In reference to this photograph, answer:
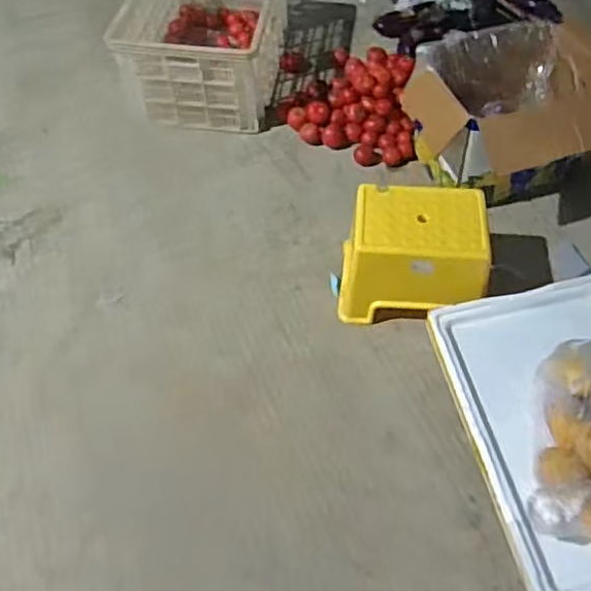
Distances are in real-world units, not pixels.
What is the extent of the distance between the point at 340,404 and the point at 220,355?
1.005 ft

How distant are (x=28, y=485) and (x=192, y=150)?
3.153 ft

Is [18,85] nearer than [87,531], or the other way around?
[87,531]

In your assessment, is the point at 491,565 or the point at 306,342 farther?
the point at 306,342

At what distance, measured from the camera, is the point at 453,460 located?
141.7cm

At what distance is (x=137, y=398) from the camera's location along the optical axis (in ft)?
5.115

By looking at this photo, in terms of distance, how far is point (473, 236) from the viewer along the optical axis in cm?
140.6

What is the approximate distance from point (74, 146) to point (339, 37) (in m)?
0.965

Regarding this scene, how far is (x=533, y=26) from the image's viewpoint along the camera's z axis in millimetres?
1738

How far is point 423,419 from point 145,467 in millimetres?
584

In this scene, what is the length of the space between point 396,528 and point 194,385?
20.62 inches

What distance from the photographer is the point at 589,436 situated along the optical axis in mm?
1203

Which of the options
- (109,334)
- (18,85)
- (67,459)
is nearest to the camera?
(67,459)

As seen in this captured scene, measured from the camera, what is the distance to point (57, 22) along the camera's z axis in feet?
7.104

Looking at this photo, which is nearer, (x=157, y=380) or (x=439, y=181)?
(x=157, y=380)

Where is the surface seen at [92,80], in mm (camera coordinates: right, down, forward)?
(-607, -656, 2013)

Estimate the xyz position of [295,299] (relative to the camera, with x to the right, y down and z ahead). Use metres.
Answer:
(0.006, 0.001, 1.655)

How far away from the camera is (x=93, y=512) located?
1450 millimetres

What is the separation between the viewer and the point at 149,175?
188.8 cm

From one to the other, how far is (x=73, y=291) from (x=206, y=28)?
3.704ft

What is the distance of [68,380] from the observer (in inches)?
62.28

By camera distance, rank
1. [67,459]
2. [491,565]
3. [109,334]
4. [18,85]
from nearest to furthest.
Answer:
[491,565]
[67,459]
[109,334]
[18,85]

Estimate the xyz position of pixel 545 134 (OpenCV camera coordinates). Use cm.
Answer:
(64.1, -41.4, 161.7)
